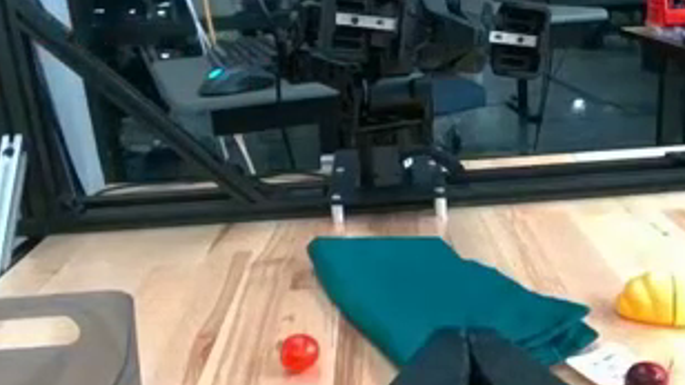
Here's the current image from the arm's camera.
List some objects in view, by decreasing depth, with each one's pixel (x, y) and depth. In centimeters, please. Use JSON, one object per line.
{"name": "teal cloth", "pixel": [399, 292], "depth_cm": 54.9}
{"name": "red cherry tomato", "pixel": [299, 352], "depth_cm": 46.7}

